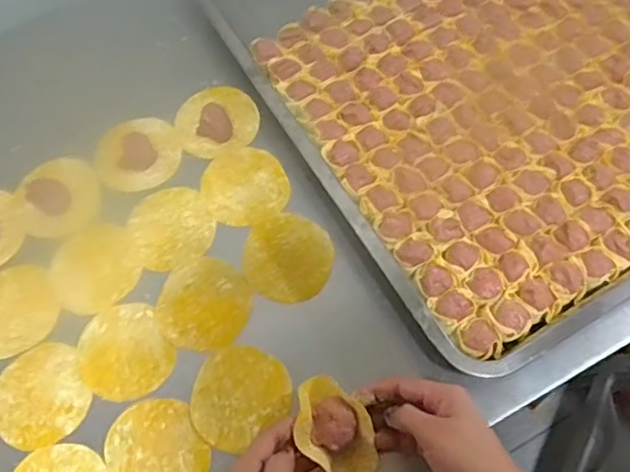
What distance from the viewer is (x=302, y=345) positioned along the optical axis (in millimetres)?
515

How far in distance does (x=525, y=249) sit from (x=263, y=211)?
0.758 ft

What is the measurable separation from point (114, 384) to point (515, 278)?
1.113 feet

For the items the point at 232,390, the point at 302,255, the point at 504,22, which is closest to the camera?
the point at 232,390

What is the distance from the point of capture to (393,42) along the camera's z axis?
604 millimetres

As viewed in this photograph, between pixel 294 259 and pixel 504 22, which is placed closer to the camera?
pixel 294 259

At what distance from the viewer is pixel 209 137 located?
0.59m

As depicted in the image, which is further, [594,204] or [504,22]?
[504,22]

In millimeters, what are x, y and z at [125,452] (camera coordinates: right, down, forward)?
(-150, 172, 483)

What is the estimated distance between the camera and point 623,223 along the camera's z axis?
1.685 feet

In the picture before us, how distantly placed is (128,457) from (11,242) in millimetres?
229

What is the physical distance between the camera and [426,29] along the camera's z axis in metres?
0.61

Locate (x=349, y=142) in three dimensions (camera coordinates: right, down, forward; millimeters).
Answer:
(31, -85, 556)

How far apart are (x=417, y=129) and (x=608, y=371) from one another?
718mm

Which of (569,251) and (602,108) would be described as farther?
(602,108)

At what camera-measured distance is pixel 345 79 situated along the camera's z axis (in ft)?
1.92

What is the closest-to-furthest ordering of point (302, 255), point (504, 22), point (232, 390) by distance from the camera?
1. point (232, 390)
2. point (302, 255)
3. point (504, 22)

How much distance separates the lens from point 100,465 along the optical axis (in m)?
0.48

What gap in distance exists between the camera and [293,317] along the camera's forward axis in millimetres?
524

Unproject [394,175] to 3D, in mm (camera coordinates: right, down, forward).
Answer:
(70, -53, 540)

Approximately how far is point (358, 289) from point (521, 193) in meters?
0.16

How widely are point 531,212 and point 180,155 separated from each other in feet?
1.07

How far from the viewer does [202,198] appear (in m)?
0.57
